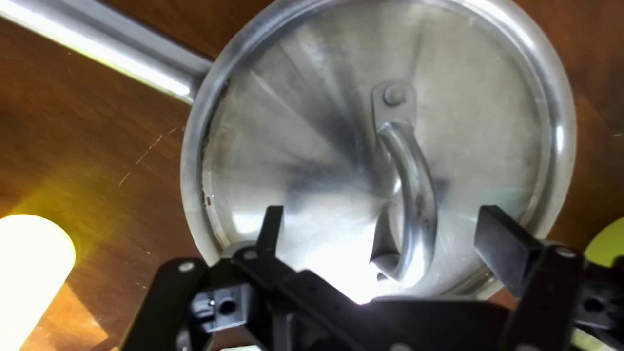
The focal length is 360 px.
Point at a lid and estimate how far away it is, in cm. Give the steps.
Pixel: (391, 120)
Endpoints: (202, 150), (574, 150)
Apparent size = 574 − 202 = 372 px
True size ≈ 17.7 cm
Depth = focal length × true size / apparent size = 360 × 17.7 / 372 = 17.1 cm
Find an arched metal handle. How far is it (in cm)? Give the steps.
Pixel: (421, 212)
Endpoints: (402, 284), (407, 86)
Apparent size = √((407 − 402)² + (284 − 86)²) = 198 px
True size ≈ 8.7 cm
Depth = focal length × true size / apparent size = 360 × 8.7 / 198 = 15.8 cm
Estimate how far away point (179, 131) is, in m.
0.24
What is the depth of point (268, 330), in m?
0.10
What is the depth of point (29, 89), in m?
0.23
